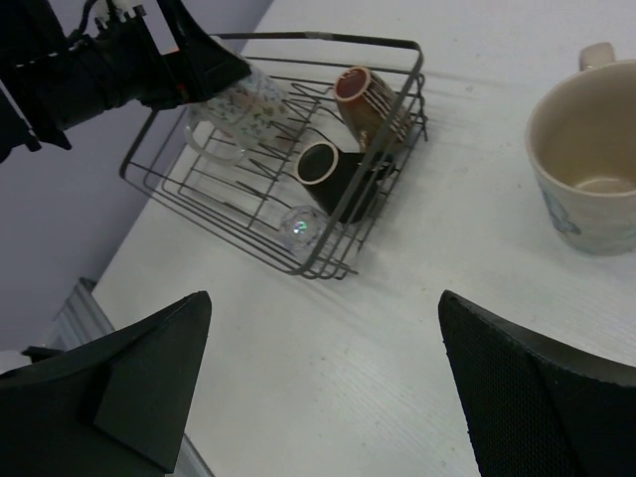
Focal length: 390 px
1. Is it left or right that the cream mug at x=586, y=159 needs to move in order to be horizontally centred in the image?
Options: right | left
left
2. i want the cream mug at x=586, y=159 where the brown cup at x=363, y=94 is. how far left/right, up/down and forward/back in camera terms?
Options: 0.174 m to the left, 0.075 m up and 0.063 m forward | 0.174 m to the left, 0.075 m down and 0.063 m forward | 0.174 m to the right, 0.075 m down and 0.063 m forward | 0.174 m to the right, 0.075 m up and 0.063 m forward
0.174 m to the left, 0.075 m up and 0.063 m forward
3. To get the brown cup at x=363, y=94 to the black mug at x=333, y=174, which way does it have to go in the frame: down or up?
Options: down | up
down
